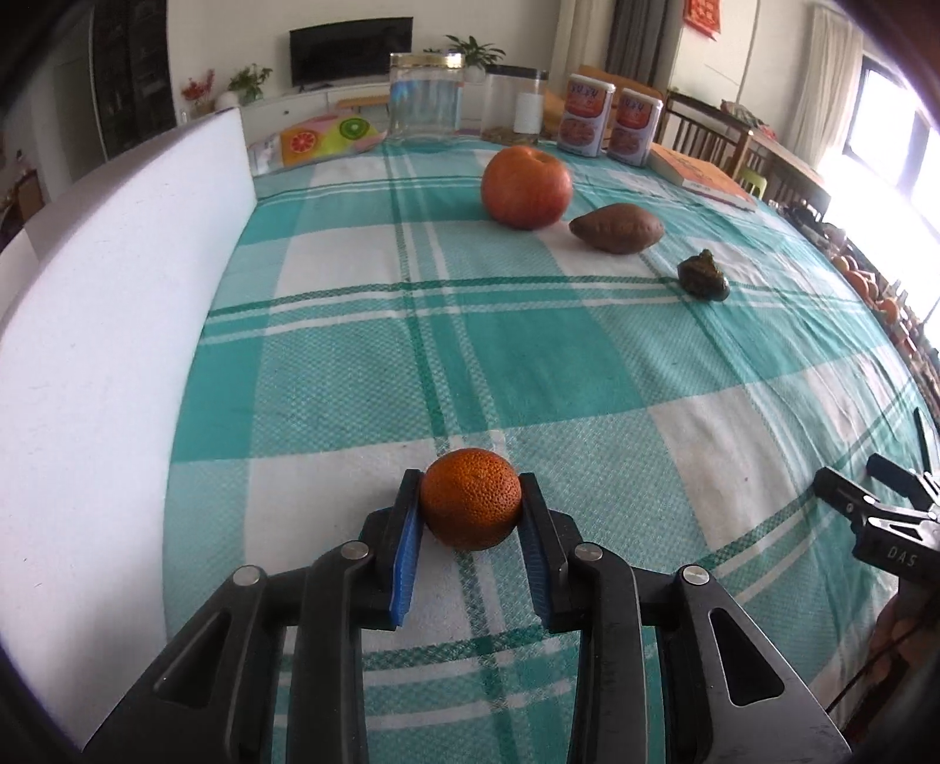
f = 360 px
Which of the red apple or the book would a right-to-left scan of the image pass over first?
[A] the book
[B] the red apple
A
For the slowest grab of the brown sweet potato, should the gripper parked at the right or left edge of the picture be used?
[A] left
[B] right
A
In a top-to-bottom list of what's in the photo, would the small orange located at (471, 492) be placed ahead of the book?
[A] yes
[B] no
B
Turning the camera which way, left or right, would fail to move the book toward the centre of the frame?
[A] right
[B] left
B
If the robot collected items in top-down order as shown in the photo, which of the red apple or the small orange located at (471, 492) would be collected earlier?
[A] the red apple
[B] the small orange
A
After releasing the brown sweet potato, which way in the camera image should the wrist move to get to the small orange located at (471, 492), right or left?
[A] right
[B] left
B
